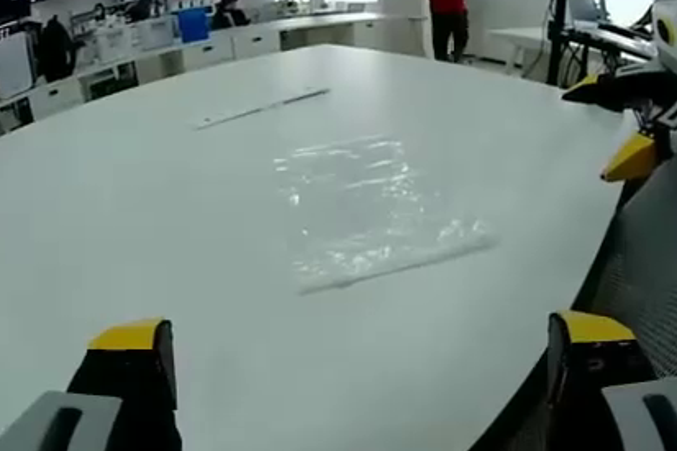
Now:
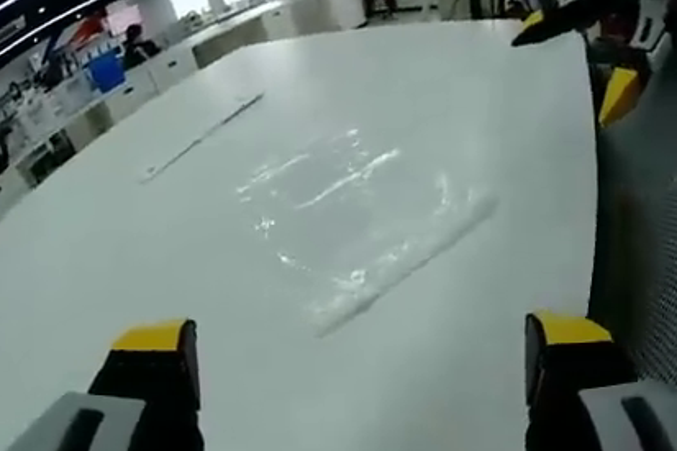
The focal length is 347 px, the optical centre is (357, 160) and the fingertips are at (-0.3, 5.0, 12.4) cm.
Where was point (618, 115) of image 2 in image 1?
[627, 178]
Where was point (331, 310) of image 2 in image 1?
[321, 278]
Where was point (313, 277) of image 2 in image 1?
[316, 249]
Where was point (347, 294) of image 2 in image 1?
[340, 271]
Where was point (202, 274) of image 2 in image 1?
[220, 219]
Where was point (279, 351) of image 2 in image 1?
[262, 298]
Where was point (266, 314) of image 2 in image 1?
[264, 266]
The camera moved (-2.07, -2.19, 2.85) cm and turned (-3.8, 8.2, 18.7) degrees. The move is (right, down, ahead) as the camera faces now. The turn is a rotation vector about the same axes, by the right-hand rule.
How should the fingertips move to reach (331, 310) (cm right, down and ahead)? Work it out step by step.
Match in image 1: (321, 278)
Lens distortion: too large to triangulate
Estimated depth ≈ 23.3 cm
Right of the camera ≈ -1.8 cm
Down from the camera ≈ 10.9 cm
Offset = (right, down, depth) − fingertips = (-1.8, 10.9, 23.3) − (-0.3, 5.0, 12.4) = (-1.5, 5.9, 10.9) cm
Between the fingers? no
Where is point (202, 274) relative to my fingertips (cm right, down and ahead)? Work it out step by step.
Match in image 1: (220, 219)
Lens distortion: too large to triangulate
Estimated depth ≈ 29.2 cm
Right of the camera ≈ -14.6 cm
Down from the camera ≈ 10.8 cm
Offset = (right, down, depth) − fingertips = (-14.6, 10.8, 29.2) − (-0.3, 5.0, 12.4) = (-14.3, 5.8, 16.8) cm
Between the fingers? no
